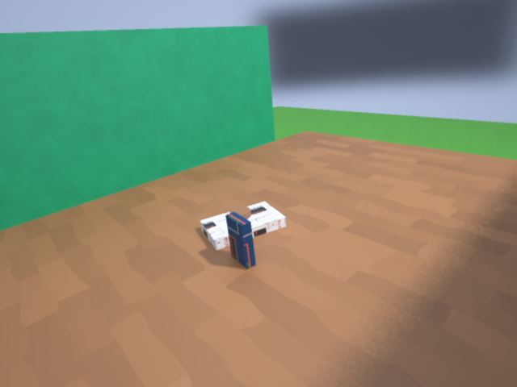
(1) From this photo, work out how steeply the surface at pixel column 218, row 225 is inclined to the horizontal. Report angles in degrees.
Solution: 0
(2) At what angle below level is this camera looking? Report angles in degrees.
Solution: 24
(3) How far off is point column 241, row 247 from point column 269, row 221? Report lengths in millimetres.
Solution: 95
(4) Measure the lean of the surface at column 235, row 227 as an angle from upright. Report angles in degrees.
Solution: 1
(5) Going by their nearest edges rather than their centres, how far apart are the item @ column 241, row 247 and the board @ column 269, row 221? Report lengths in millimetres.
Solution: 26
